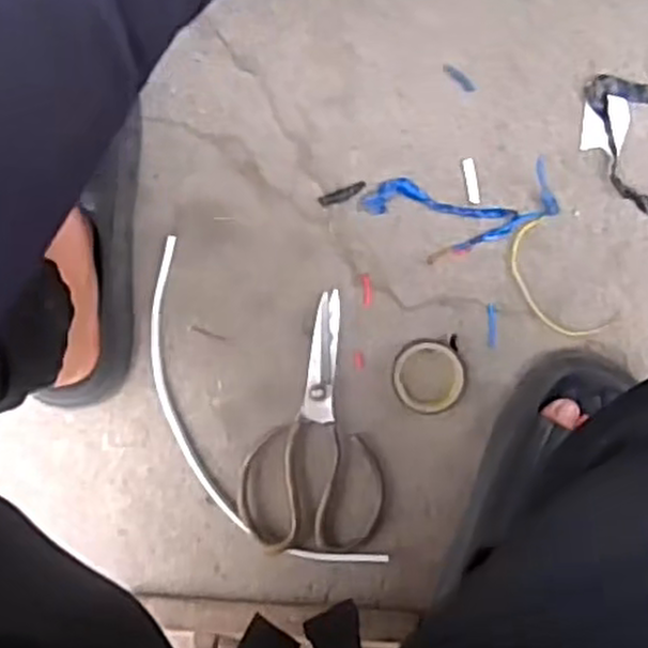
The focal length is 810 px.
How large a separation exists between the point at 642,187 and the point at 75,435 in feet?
1.636

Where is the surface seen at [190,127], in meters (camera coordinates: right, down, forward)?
(-0.109, -0.162, 0.658)

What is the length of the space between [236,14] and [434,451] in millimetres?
390

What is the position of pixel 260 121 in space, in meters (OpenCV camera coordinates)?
(-0.052, -0.165, 0.649)

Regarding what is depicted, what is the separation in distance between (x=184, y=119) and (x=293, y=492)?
316 mm

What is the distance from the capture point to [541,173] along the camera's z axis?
0.616 m

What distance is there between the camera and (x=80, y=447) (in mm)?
675

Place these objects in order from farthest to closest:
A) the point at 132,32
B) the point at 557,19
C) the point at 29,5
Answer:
the point at 557,19 > the point at 132,32 > the point at 29,5

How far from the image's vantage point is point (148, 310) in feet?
2.157

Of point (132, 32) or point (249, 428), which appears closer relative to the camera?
point (132, 32)

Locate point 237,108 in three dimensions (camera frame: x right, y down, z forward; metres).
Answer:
(-0.071, -0.177, 0.656)

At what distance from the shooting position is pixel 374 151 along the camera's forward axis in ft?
2.097

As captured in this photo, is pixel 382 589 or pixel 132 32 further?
pixel 382 589

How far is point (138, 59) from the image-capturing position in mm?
190

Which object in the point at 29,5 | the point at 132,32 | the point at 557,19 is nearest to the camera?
the point at 29,5

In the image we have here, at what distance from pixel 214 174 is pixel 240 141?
3.4cm

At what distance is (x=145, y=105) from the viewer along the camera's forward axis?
654mm

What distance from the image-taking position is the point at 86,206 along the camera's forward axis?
0.592 m

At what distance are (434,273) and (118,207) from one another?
25.8 cm

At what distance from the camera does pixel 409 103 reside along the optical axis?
2.094 ft

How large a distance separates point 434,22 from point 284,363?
30.2cm

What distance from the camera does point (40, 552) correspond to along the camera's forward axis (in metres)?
0.397

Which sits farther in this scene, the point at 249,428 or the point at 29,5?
the point at 249,428
